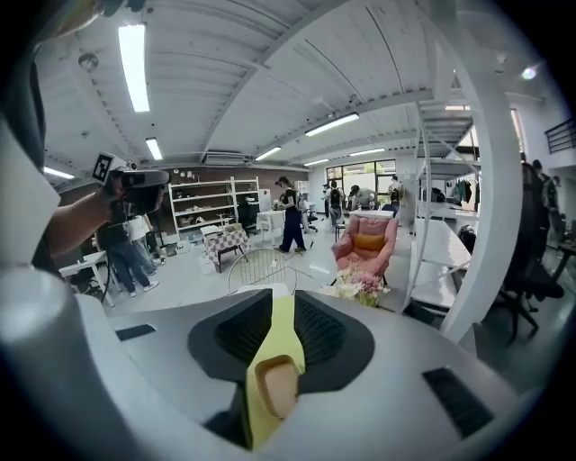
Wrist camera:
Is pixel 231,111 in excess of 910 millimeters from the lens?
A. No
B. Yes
B

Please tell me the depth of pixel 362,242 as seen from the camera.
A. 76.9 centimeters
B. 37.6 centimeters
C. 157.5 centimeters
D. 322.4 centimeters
C

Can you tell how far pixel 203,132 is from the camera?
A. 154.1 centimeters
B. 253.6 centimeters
B

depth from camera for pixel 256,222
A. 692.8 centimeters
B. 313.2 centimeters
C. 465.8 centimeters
C

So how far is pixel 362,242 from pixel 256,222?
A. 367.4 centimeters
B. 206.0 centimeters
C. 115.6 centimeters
A

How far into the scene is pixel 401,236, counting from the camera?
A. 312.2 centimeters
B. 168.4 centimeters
A

